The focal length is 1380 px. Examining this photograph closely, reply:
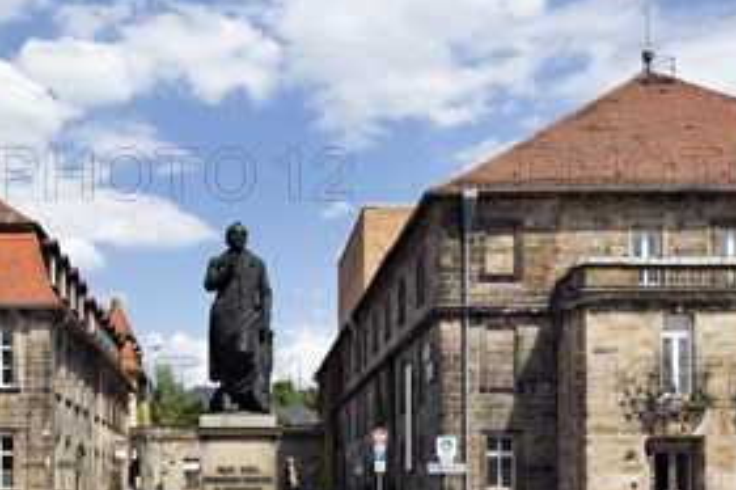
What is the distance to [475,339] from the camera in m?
45.8

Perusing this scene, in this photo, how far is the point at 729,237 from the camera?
4657 cm

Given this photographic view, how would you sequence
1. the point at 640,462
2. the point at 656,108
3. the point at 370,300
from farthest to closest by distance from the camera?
the point at 370,300
the point at 656,108
the point at 640,462

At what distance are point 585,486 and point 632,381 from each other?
3455mm

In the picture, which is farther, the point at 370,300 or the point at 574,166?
the point at 370,300

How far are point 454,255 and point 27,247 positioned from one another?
14.2 m

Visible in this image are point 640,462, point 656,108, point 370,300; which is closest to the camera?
point 640,462

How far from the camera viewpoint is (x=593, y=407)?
42.4 m

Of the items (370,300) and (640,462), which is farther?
(370,300)

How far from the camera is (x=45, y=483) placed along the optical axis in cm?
4495

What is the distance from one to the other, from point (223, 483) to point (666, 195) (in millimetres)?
29251

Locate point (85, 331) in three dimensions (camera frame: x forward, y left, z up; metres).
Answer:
(54.12, 11.19, -3.43)

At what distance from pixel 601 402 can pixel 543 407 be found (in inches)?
147

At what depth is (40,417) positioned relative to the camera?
44.9m

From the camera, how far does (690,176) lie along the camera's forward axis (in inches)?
1830

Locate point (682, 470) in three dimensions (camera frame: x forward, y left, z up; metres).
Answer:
(43.01, -9.51, -6.85)

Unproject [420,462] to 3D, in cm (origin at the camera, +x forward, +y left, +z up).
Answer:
(5190, -193, -810)

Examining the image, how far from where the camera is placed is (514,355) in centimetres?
4597

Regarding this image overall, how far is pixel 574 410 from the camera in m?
43.6

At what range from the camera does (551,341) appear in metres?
45.9

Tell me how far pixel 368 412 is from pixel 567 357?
3015 cm

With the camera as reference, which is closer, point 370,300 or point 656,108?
point 656,108

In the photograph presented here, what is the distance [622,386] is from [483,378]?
17.0ft
